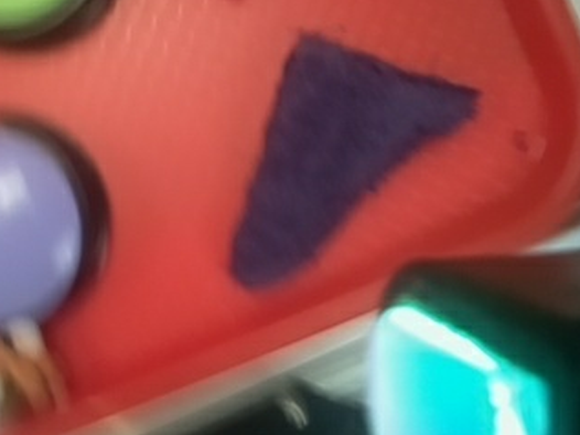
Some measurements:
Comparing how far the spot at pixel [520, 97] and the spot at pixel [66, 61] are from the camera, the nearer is the spot at pixel [66, 61].
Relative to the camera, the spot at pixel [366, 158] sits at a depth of 24.6 cm.
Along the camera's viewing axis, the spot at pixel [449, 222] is 26.9 cm out.
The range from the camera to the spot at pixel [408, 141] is 24.9 cm.
